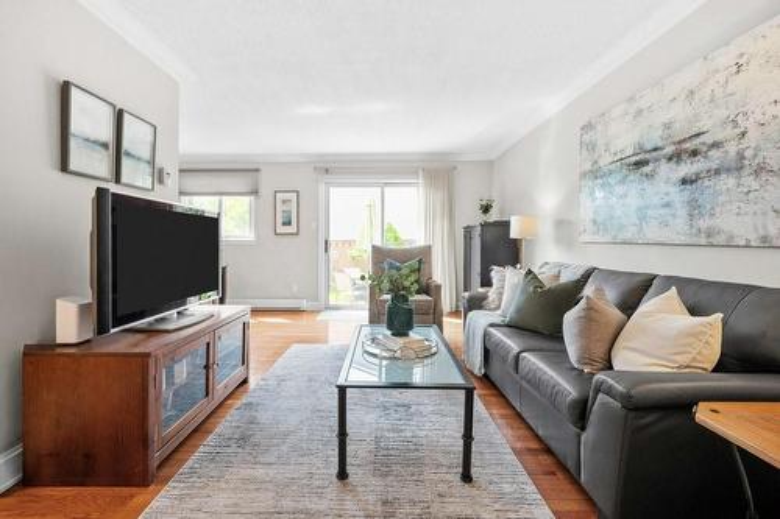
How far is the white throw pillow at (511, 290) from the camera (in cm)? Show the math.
Edge pixels: (514, 267), (507, 319)
Physical size: about 40.5 cm
Size in the image = sqrt((514 - 507)^2 + (319 - 267)^2) = 52 px
Focal length: about 420 px
Depth = focal length * physical size / size in the image = 420 * 40.5 / 52 = 327.1 cm
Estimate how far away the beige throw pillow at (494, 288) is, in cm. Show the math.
Edge pixels: (500, 266), (490, 310)
Physical size: about 37.9 cm
Size in the image = sqrt((500 - 490)^2 + (310 - 266)^2) = 45 px
Depth = focal length * physical size / size in the image = 420 * 37.9 / 45 = 353.7 cm
